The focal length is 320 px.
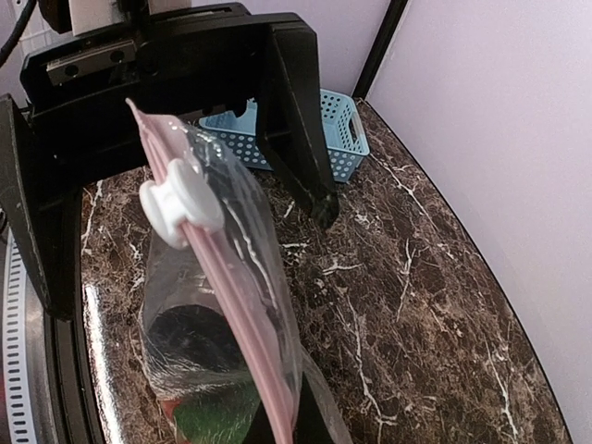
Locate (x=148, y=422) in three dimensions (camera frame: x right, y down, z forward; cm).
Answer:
(-15.7, 22.5, 28.5)

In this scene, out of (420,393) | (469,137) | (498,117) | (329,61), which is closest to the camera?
(420,393)

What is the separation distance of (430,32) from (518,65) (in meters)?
0.25

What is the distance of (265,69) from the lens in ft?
0.39

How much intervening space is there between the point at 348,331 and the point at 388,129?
55.9 centimetres

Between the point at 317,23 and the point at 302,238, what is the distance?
1.801 ft

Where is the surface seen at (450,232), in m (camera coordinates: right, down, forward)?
(0.332, 0.021, 0.590)

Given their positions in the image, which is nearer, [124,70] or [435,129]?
[124,70]

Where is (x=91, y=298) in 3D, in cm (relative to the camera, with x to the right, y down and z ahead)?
(-25.6, 9.9, 35.1)

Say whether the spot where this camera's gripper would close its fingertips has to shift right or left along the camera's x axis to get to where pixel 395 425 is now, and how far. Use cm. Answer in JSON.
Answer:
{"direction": "right", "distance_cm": 14.2}

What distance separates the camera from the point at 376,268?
49.2 centimetres

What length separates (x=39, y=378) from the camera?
26.7 centimetres

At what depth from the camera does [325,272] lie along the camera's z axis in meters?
0.47

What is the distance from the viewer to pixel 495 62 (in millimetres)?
486

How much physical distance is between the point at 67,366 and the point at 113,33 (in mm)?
372

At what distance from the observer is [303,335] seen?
1.303 feet

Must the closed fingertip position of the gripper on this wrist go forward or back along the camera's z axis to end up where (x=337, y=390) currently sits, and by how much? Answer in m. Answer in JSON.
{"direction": "forward", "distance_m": 0.267}

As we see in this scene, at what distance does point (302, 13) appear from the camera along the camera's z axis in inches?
25.09

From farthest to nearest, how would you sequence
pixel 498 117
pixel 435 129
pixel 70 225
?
pixel 435 129, pixel 498 117, pixel 70 225

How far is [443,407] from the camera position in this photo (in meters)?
0.37

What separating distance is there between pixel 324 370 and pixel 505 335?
370 millimetres

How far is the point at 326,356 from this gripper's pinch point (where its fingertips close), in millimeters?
323

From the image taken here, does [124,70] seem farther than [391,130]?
No

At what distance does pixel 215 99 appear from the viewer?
0.13 m

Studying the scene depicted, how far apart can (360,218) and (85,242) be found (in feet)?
1.48

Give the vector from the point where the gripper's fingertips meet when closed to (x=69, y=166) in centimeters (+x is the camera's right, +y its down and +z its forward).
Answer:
(-9.4, -7.6, 1.9)

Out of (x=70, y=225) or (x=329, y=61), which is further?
(x=329, y=61)
